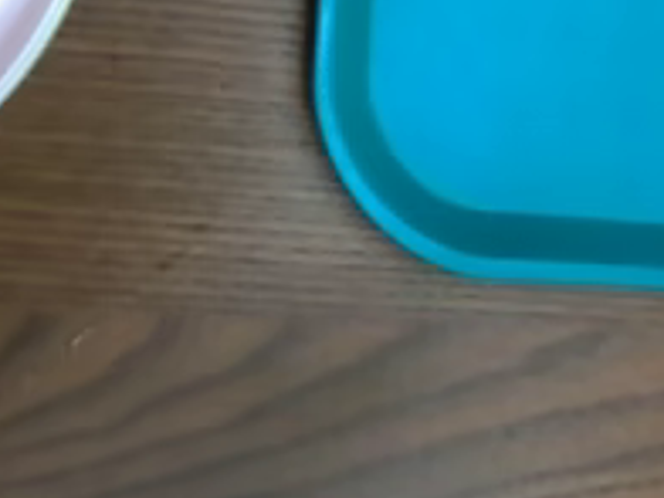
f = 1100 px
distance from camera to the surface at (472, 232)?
Approx. 27.1cm.
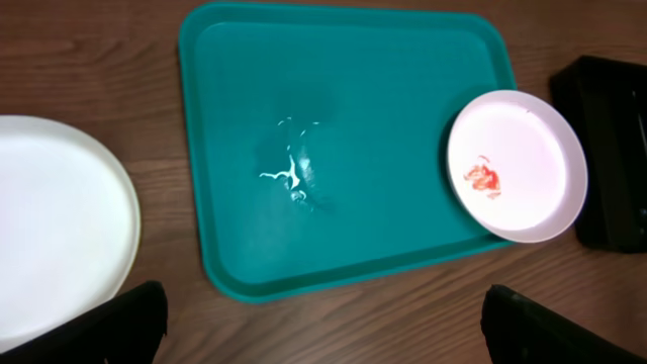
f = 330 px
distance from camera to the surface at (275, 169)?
Approx. 33.5cm.
